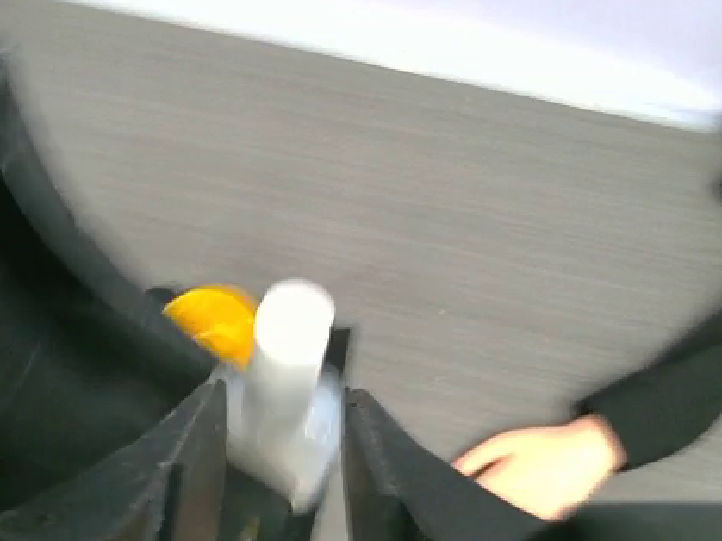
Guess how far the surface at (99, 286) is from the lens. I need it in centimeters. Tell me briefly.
Approximately 15.0 cm.
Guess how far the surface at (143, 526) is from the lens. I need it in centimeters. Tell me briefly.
Approximately 7.6 cm.
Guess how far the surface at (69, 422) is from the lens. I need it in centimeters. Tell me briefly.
Approximately 12.0 cm.
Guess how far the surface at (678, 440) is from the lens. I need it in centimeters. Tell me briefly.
Approximately 55.4 cm.
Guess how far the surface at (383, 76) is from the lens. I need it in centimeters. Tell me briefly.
Approximately 74.0 cm.
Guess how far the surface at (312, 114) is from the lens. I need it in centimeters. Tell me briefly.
Approximately 71.1 cm.
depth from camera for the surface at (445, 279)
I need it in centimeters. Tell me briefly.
It's about 64.6 cm away.
